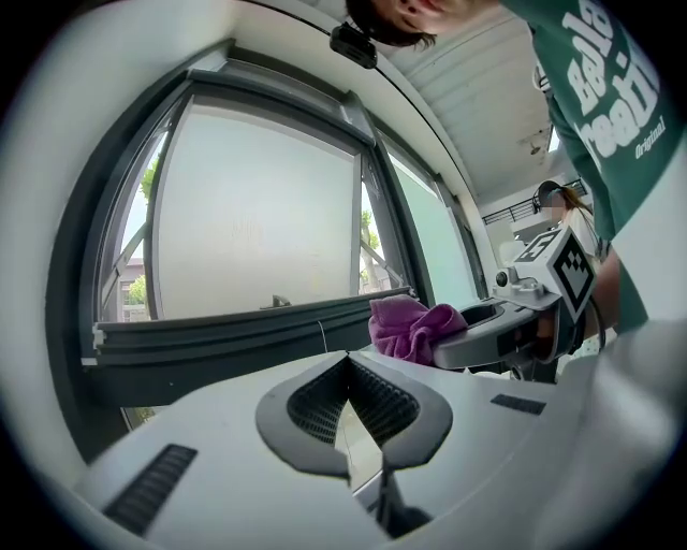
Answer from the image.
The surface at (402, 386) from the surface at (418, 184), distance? 151.1 cm
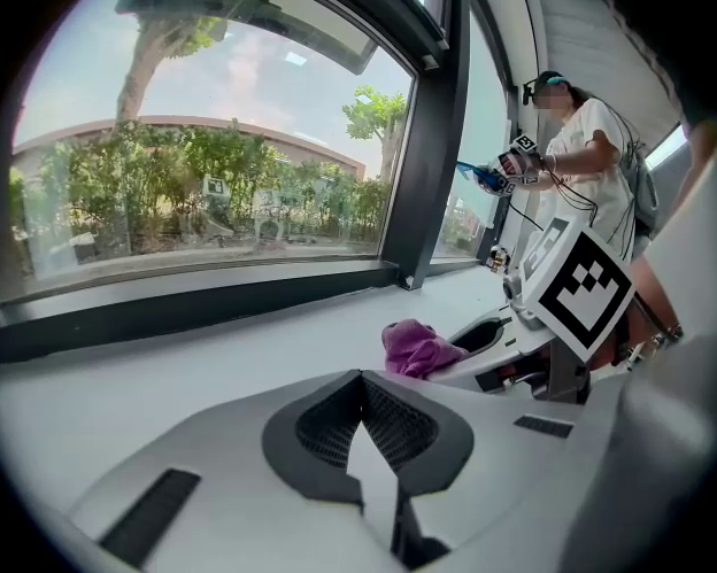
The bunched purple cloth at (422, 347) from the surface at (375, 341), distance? 8.5 cm
